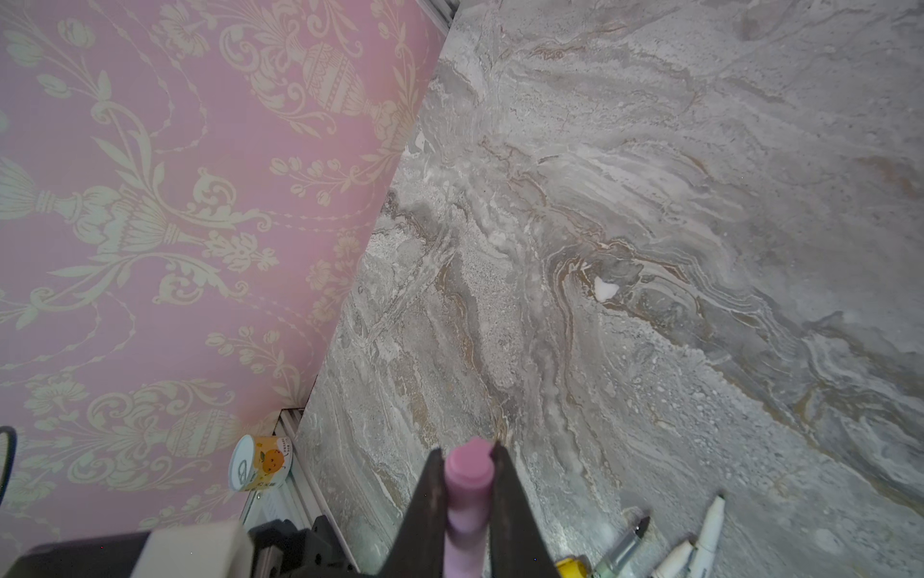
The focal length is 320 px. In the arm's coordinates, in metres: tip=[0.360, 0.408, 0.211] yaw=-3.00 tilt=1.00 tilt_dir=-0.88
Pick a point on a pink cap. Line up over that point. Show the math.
Pink cap: at (467, 472)
Spot straight below the gripper: (630, 426)
Offset right in the image ≈ 0.010 m (measured parallel to the ground, though from here the point appears left of the landing spot)
Offset up in the image ≈ 0.002 m
Image right, in the arm's axes = (cos(yaw), sin(yaw)) = (cos(-3.00), sin(-3.00)) = (-0.990, -0.141)
Image up, in the arm's axes = (-sin(yaw), cos(yaw)) = (0.141, -0.990)
Move = offset right × image right + offset up × image up = 0.010 × (-0.990, -0.141) + 0.002 × (0.141, -0.990) = (-0.010, -0.003) m
Goal = tip + move = (0.360, 0.408) + (-0.010, -0.003) = (0.350, 0.405) m
Distance to move = √((-0.010)² + (-0.003)²) = 0.010 m
Lined up already (within 0.02 m)? 0.010 < 0.02, so yes
